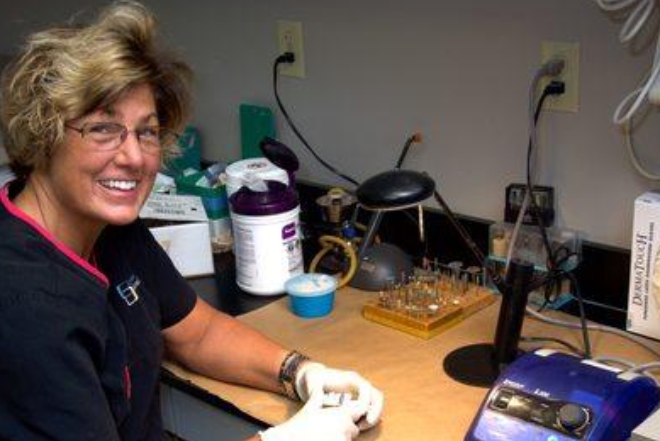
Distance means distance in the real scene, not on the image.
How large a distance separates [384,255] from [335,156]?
0.37 metres

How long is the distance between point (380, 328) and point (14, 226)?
2.11ft

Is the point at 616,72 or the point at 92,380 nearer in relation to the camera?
the point at 92,380

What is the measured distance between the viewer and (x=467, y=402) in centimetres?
132

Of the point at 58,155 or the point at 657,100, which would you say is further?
the point at 657,100

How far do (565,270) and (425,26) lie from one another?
0.52 m

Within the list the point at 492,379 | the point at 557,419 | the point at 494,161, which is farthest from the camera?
the point at 494,161

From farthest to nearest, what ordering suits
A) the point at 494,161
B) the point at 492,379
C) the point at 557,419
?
the point at 494,161 > the point at 492,379 > the point at 557,419

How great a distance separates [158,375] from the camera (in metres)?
1.41

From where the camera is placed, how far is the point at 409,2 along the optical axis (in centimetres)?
180

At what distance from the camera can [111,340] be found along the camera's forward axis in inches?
49.2

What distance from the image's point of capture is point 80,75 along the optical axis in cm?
119

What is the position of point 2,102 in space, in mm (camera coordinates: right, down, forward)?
(-431, -155, 1251)

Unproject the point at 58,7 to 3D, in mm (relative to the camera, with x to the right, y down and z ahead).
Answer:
(-733, -574, 2582)

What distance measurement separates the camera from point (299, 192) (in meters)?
2.08

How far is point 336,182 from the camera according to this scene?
2.05m

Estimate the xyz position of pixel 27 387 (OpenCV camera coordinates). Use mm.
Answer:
(-351, 194, 1091)

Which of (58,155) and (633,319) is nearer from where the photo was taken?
(58,155)

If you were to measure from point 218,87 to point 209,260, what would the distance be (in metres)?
0.55

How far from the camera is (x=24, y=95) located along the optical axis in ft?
4.00

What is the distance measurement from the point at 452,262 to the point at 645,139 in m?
0.42

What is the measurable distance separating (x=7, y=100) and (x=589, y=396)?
82 cm

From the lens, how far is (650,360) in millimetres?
1398
